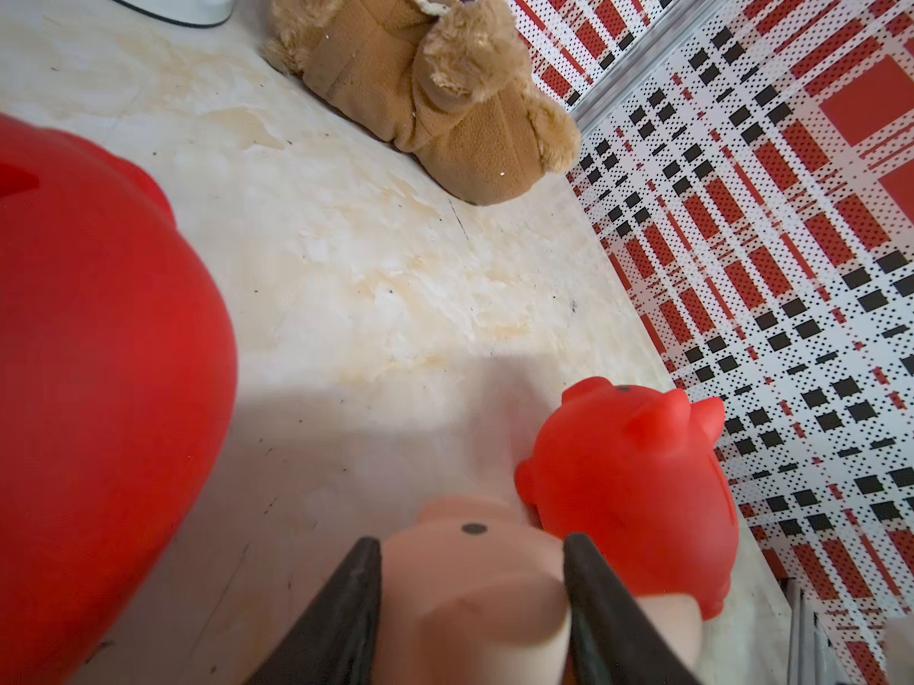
How much farther forward along the gripper's axis is the brown plush dog than the fingertips? Give it in cm. Just the number.
22.0

Quick one: lateral offset from the jaws to the brown plush dog? Give it in cm.
left by 3.0

How far are you from the red pig? Measure from the fingertips. Give it in cm. Just the number.
12.4

Am I supposed to move up or down in my camera frame to point at the brown plush dog?
up

